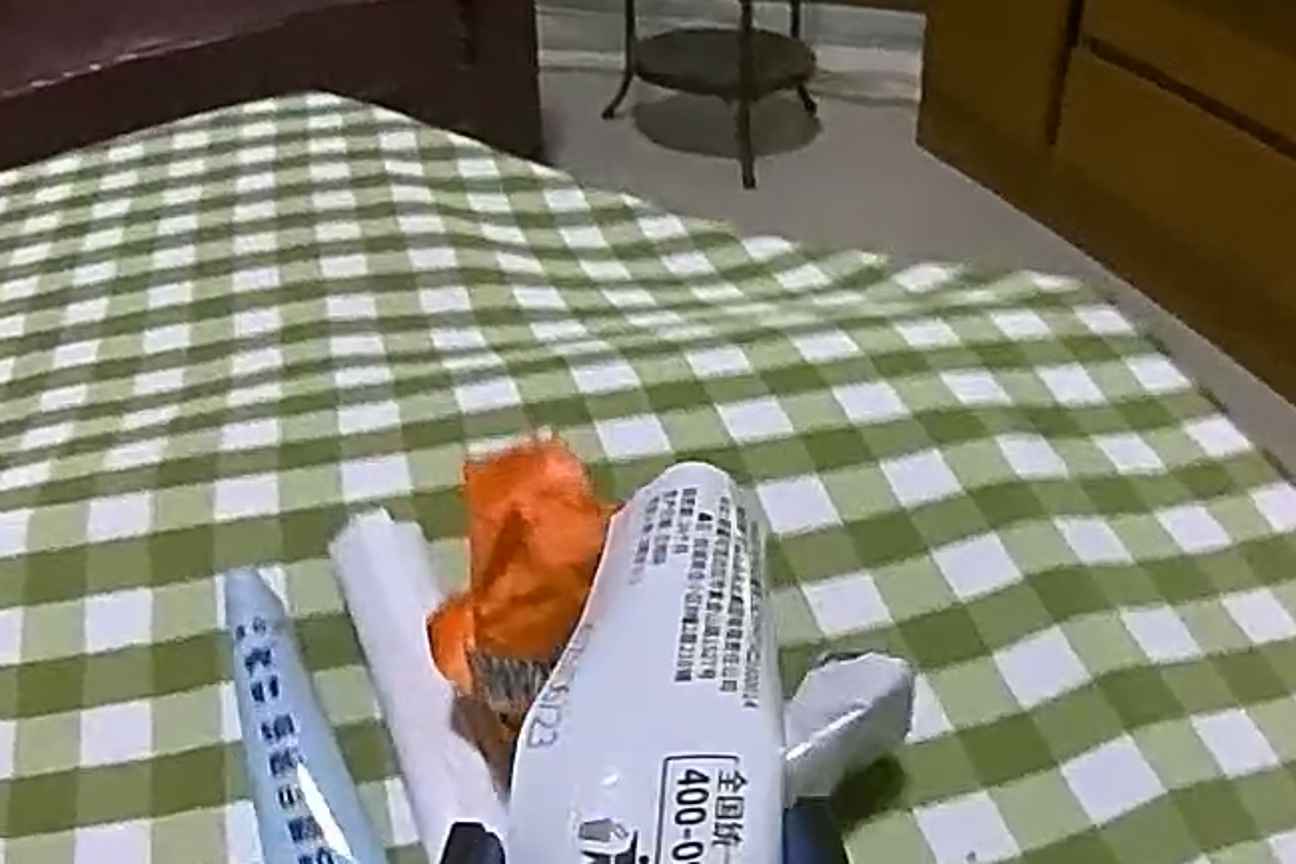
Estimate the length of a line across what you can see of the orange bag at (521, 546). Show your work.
True span ≈ 4.2 cm
Edges: (471, 703), (556, 439)
Span in the image = sqrt((556 - 471)^2 + (703 - 439)^2) = 277 px
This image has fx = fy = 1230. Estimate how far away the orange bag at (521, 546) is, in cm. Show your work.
Depth = focal length * true span / span in the image = 1230 * 4.2 / 277 = 18.6 cm
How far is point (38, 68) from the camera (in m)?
1.29
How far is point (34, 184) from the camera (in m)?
0.45
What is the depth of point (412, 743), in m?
0.20
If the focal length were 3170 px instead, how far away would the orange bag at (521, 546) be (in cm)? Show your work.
Depth = focal length * true span / span in the image = 3170 * 4.2 / 277 = 48.1 cm
